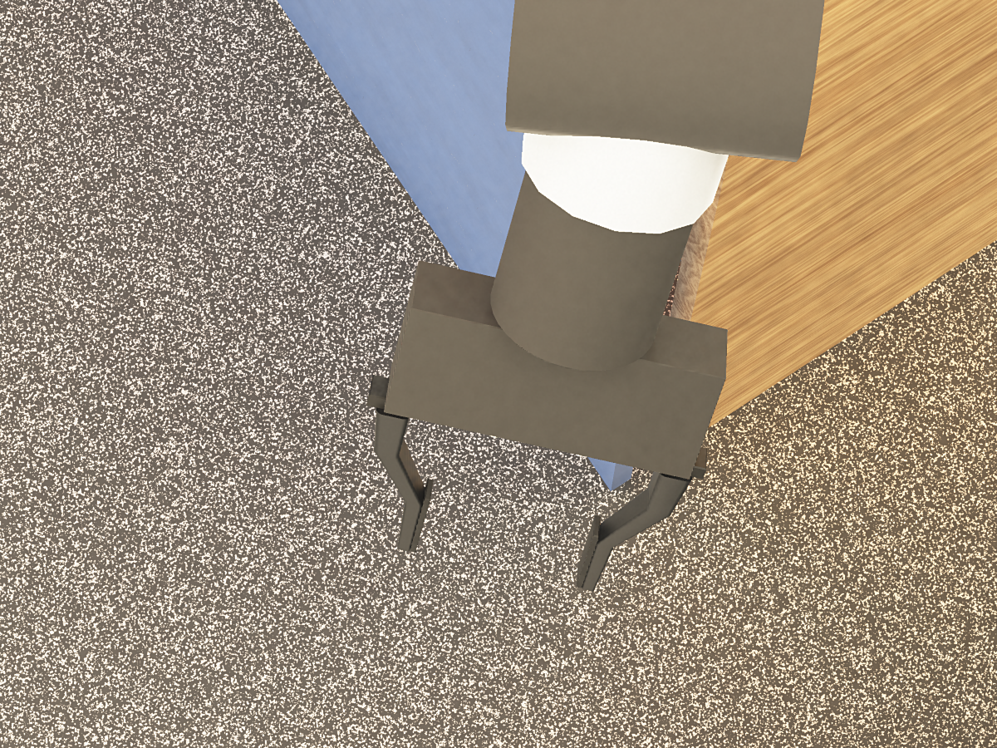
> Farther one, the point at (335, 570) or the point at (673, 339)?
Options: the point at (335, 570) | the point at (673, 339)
the point at (335, 570)
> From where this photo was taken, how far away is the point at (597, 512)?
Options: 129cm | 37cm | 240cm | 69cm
240cm
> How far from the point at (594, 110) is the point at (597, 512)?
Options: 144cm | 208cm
144cm
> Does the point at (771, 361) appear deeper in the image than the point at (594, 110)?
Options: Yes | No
Yes
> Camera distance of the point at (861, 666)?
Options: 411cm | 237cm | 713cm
237cm
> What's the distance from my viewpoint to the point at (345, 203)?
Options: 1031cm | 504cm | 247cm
247cm
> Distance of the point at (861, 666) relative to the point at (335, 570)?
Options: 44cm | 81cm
44cm
